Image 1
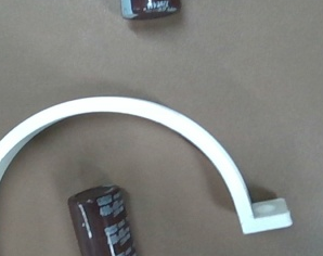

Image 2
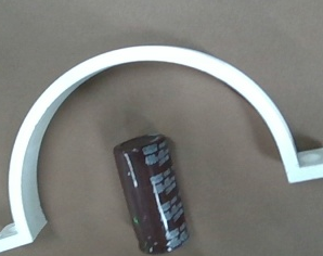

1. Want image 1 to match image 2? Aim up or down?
Down.
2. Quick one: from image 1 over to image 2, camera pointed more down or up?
Down.
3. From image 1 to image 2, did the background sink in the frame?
No.
